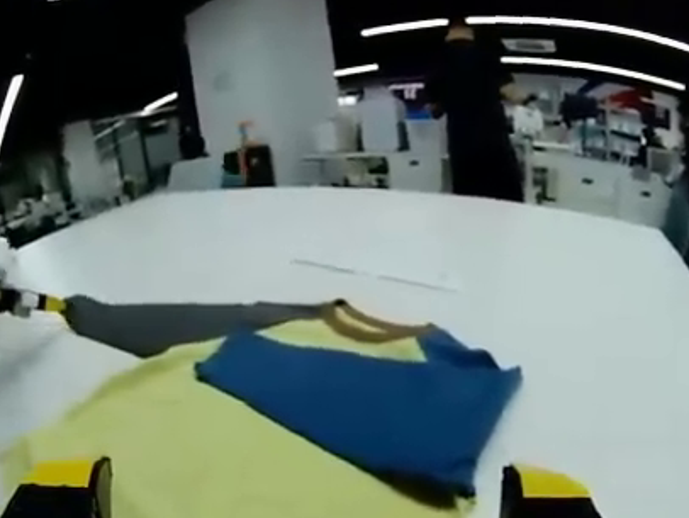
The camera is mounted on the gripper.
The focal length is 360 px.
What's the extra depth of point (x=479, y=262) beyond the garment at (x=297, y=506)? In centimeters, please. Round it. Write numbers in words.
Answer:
Thirty-five centimetres.
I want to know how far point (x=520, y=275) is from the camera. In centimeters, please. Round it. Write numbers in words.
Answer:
Forty-nine centimetres.
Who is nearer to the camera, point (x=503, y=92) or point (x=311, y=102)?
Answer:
Point (x=503, y=92).
